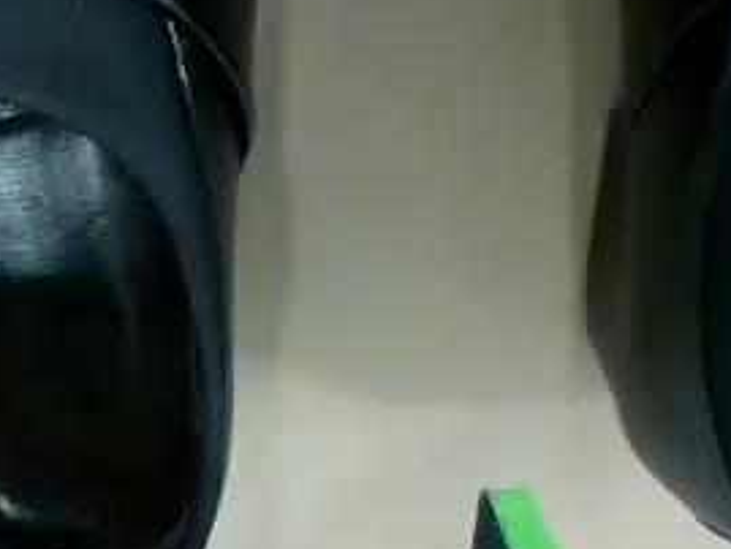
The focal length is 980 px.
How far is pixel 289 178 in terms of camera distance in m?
0.218

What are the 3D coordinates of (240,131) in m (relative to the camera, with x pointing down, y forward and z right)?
(-0.022, 0.148, -0.019)

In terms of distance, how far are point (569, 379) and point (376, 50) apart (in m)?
0.099

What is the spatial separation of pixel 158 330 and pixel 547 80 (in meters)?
0.111

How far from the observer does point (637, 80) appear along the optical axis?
17.0 centimetres

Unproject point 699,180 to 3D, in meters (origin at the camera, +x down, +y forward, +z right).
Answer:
(-0.014, 0.148, 0.053)

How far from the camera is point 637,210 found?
6.94 inches

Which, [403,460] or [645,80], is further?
[403,460]

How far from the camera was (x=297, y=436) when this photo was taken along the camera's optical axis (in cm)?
24.7

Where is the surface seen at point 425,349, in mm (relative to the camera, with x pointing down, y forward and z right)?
(18, 241, 15)

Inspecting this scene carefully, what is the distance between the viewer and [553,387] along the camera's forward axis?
0.250 metres

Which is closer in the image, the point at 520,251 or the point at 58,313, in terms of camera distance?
the point at 58,313

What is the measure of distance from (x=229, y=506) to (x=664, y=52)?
0.162m

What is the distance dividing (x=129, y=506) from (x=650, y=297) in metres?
0.098

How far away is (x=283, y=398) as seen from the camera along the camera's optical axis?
0.242m

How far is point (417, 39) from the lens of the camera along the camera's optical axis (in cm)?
20.9

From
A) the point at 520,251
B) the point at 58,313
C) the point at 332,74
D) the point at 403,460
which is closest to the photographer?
the point at 58,313

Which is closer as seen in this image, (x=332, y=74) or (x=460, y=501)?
(x=332, y=74)

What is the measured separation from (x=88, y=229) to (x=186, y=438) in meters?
0.037

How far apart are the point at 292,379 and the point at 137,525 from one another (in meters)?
0.084

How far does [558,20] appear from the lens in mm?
211

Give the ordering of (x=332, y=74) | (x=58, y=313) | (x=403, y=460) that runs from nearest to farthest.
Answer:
(x=58, y=313) → (x=332, y=74) → (x=403, y=460)

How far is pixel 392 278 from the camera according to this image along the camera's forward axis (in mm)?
231
